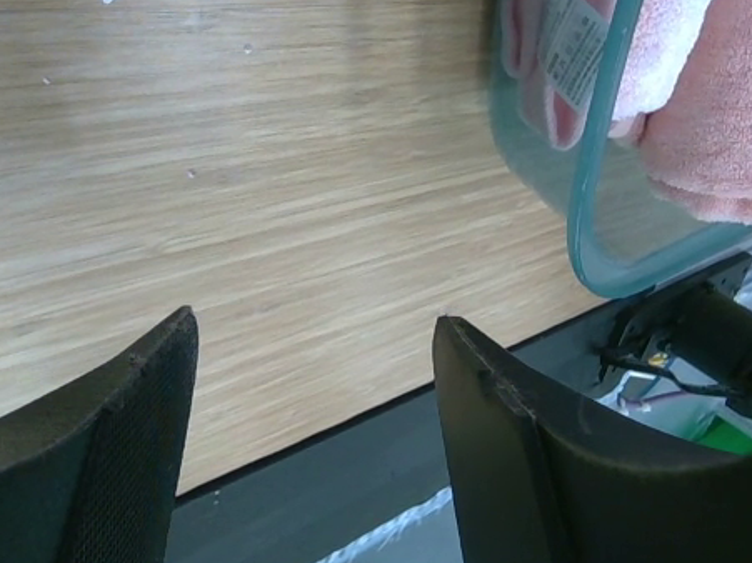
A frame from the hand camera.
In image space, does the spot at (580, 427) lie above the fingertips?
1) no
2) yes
1

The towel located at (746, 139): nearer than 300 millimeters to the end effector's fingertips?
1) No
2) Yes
2

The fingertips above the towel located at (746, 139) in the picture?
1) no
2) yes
1

